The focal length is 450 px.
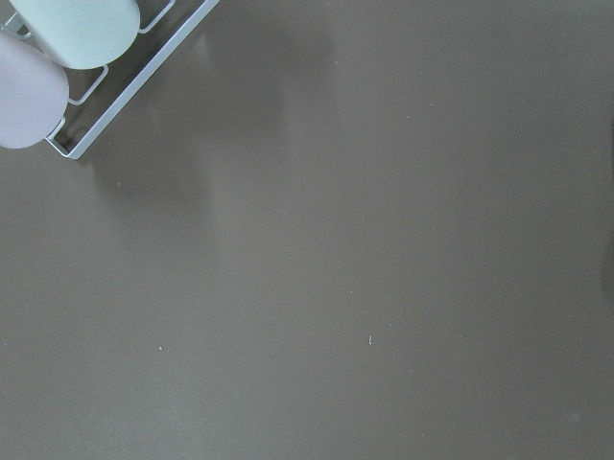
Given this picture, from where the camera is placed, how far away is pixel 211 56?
15.71 inches

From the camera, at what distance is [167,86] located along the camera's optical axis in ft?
1.320

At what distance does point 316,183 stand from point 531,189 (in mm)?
180

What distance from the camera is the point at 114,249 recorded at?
406 millimetres

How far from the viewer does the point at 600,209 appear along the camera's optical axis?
1.205 ft

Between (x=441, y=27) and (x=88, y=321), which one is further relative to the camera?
(x=88, y=321)

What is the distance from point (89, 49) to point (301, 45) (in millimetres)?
173

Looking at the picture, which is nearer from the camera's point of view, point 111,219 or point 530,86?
point 530,86

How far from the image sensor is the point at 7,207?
41.6 cm

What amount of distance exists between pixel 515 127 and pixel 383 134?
0.110 metres

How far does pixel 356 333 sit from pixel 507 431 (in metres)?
0.148

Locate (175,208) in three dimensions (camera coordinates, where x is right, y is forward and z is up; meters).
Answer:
(-0.119, 0.401, 0.022)

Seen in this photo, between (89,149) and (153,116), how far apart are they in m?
0.067

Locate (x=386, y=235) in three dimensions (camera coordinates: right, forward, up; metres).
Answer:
(0.068, 0.383, -0.002)

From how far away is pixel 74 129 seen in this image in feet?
1.344

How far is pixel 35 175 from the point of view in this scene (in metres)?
0.413

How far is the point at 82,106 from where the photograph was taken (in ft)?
1.342

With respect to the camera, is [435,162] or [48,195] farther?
[48,195]

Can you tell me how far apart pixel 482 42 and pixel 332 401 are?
332mm

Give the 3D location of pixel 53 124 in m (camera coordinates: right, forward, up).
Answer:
(-0.183, 0.321, 0.078)

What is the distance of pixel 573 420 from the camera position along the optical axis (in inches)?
14.46
